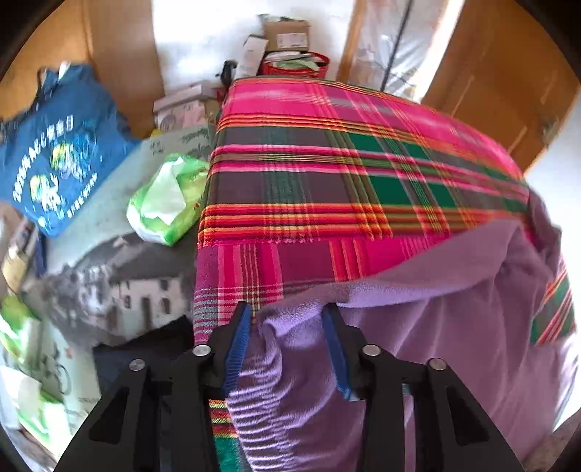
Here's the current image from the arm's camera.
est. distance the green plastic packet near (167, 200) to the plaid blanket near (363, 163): 24.0cm.
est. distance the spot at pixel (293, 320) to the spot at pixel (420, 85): 197.2cm.
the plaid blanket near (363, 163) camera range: 20.8cm.
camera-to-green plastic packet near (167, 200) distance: 25.6cm.
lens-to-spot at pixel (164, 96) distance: 86.1cm.
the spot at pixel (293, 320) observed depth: 11.8cm.
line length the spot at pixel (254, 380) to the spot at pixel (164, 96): 135.0cm.
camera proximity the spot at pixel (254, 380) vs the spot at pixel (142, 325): The spot at pixel (254, 380).
